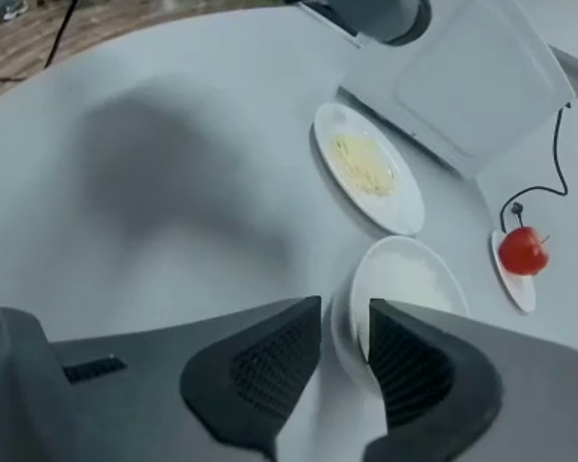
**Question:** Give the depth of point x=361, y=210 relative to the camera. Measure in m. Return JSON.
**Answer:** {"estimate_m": 0.195}

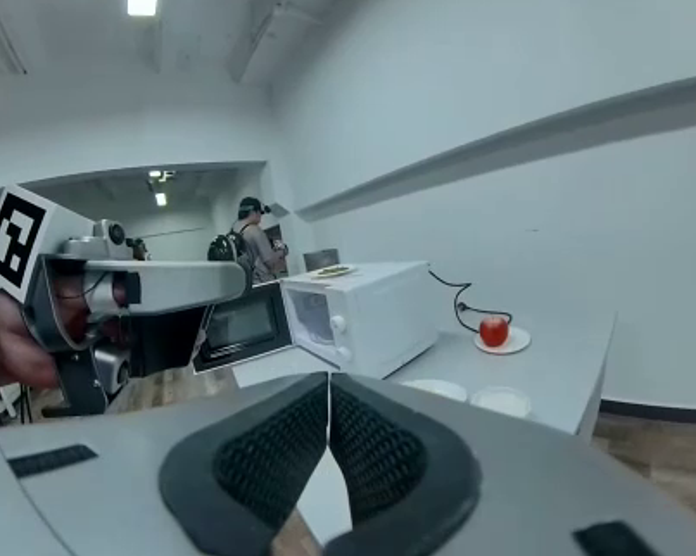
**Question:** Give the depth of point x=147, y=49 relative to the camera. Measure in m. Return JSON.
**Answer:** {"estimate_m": 1.649}

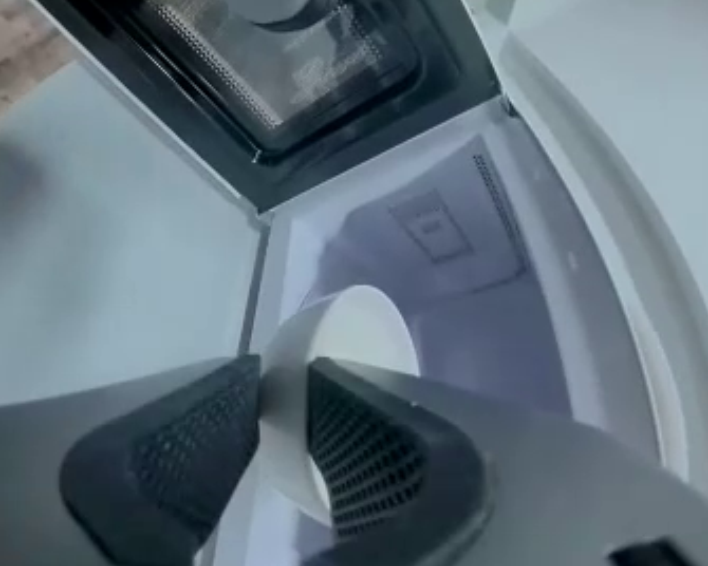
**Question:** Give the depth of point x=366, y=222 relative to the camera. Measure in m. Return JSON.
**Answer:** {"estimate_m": 0.324}

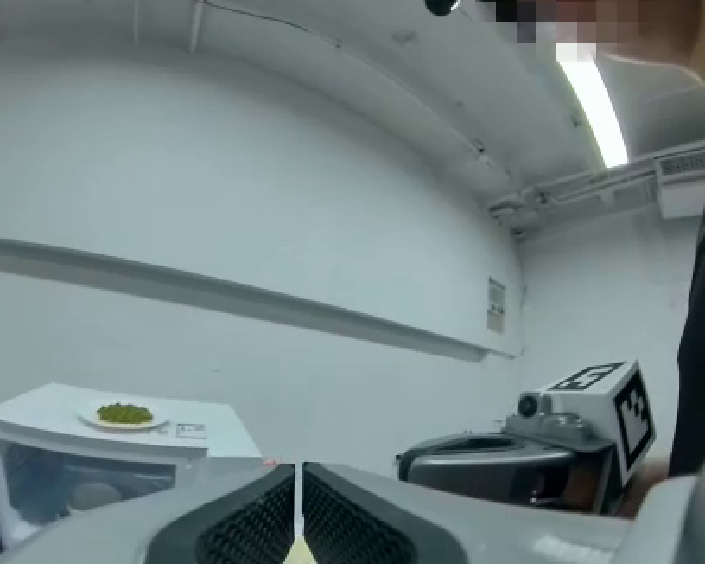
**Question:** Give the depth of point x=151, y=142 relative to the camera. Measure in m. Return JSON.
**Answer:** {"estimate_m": 1.176}

